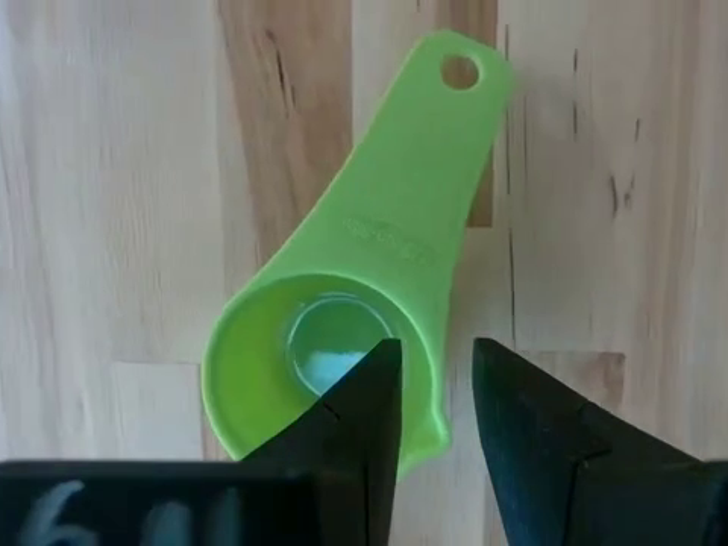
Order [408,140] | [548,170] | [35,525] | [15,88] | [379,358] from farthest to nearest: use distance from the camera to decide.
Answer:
1. [15,88]
2. [548,170]
3. [408,140]
4. [379,358]
5. [35,525]

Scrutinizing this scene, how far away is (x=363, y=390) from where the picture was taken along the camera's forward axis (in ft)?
0.26

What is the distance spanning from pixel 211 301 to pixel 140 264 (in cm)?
2.8

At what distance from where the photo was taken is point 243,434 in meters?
0.14

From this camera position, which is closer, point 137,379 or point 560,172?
point 560,172

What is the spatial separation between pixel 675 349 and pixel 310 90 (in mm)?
142

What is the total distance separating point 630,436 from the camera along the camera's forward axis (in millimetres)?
62

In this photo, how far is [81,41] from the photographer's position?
0.17 m

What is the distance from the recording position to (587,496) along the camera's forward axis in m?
0.05

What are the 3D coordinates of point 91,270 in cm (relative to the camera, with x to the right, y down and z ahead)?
(-9.4, -0.1, 17.6)

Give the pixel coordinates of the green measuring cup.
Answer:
[364,304]

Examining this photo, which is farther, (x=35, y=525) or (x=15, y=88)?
(x=15, y=88)

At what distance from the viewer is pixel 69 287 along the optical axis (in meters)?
0.18

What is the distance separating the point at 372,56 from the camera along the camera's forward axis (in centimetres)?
15.2

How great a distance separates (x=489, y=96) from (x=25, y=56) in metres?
0.15

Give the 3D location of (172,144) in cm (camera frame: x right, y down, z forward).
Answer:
(-6.3, -4.2, 16.6)

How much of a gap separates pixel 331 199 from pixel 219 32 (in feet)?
0.25

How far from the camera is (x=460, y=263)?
0.16 meters
